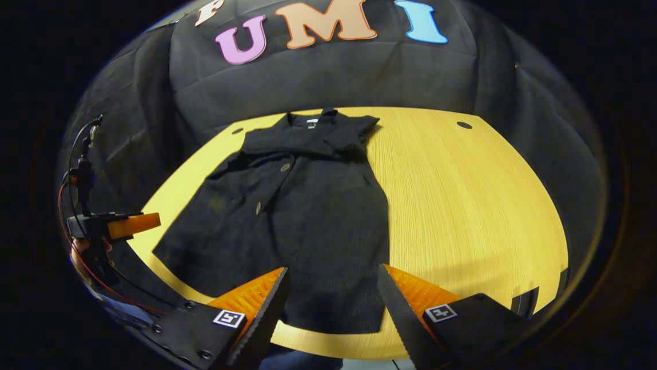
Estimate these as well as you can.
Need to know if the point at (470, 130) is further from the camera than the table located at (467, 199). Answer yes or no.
yes
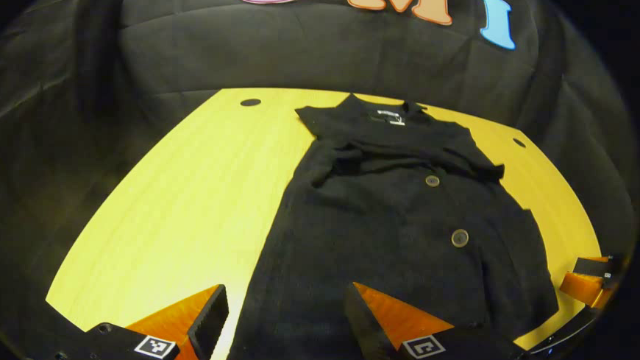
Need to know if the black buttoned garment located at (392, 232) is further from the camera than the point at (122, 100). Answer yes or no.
no
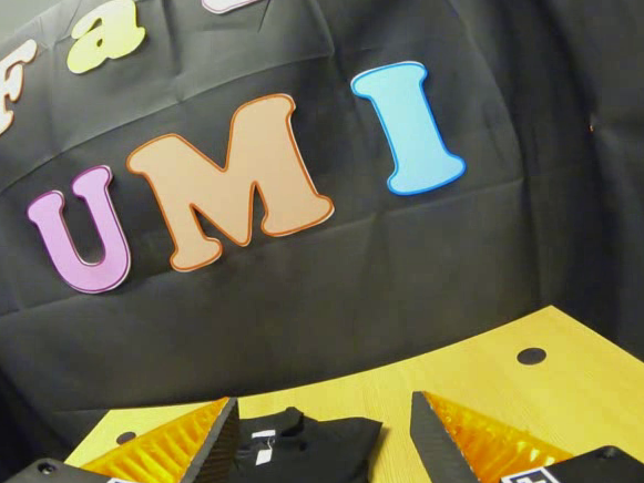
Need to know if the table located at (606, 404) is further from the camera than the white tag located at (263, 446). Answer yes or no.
no
